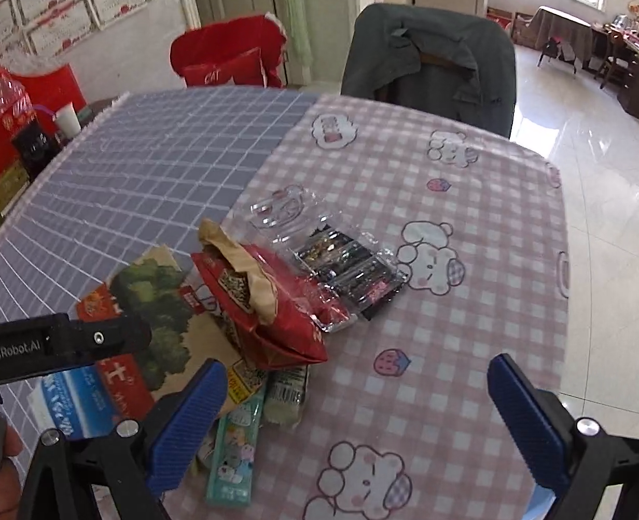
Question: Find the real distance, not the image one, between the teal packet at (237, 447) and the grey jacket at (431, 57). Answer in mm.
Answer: around 1032 millimetres

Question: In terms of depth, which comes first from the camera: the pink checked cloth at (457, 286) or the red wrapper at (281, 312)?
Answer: the red wrapper

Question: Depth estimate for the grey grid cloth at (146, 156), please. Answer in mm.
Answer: around 454 millimetres

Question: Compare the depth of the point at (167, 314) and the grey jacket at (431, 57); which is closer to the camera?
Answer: the point at (167, 314)

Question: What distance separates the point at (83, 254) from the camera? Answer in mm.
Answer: around 346 millimetres

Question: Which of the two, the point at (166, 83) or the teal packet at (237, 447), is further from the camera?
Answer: the point at (166, 83)

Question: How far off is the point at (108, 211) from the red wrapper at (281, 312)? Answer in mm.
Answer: around 373 millimetres

